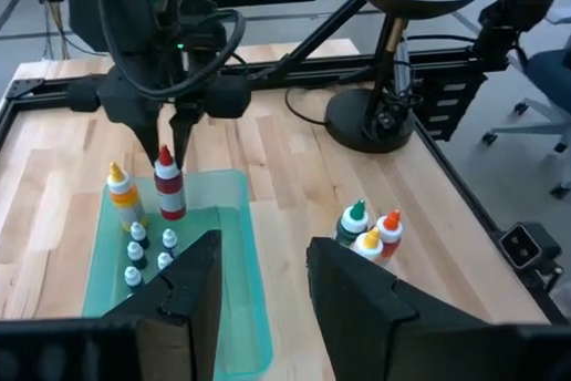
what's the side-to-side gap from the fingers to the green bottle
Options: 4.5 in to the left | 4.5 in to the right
4.5 in to the right
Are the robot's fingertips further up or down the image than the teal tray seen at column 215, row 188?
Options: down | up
down
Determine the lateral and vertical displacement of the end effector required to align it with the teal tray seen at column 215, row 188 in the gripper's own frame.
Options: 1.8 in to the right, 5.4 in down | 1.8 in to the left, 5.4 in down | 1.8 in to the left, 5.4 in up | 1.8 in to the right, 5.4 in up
1.8 in to the left, 5.4 in down
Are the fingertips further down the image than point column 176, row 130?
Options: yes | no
yes
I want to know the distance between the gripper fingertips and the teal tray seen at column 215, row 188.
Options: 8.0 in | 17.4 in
17.4 in
